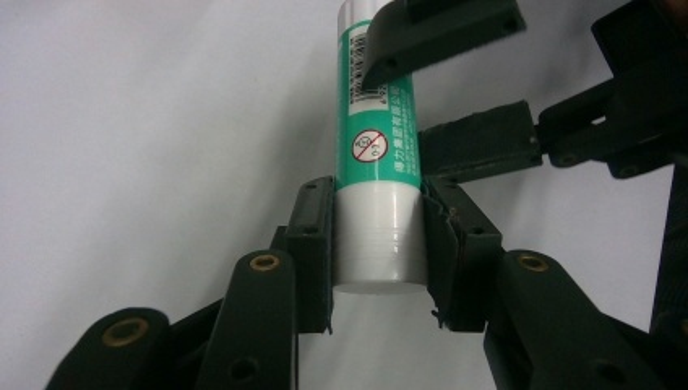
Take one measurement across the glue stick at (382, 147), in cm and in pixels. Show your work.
Real size: about 2.0 cm
Edges: (338, 147), (417, 147)
Size in the image = 417 - 338 = 79 px
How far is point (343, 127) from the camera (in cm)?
9.1
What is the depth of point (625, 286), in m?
0.17
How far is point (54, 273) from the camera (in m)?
0.15
